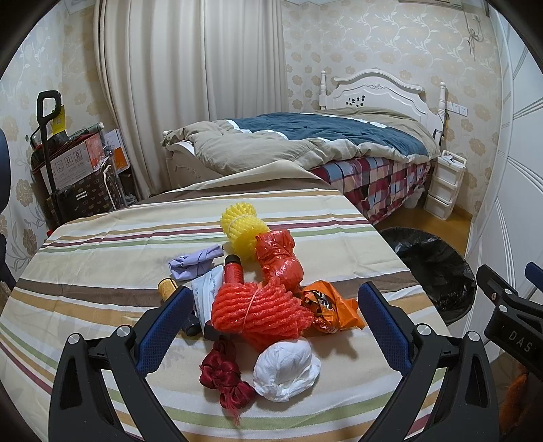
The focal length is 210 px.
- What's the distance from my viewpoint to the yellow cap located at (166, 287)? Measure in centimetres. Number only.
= 19.9
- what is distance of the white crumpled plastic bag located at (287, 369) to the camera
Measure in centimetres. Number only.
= 12.4
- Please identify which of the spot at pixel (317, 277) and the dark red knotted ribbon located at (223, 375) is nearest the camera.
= dark red knotted ribbon located at (223, 375)
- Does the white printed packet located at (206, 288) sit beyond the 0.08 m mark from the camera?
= yep
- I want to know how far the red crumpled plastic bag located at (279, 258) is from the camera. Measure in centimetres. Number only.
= 21.9
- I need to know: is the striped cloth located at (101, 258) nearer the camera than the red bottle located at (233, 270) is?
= nope
